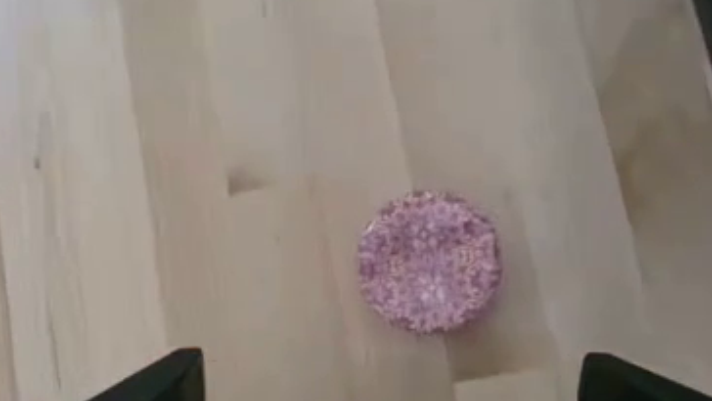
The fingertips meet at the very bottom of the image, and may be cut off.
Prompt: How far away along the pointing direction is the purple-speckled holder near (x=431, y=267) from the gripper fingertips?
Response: 6 inches

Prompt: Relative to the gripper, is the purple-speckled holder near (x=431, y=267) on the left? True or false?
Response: false

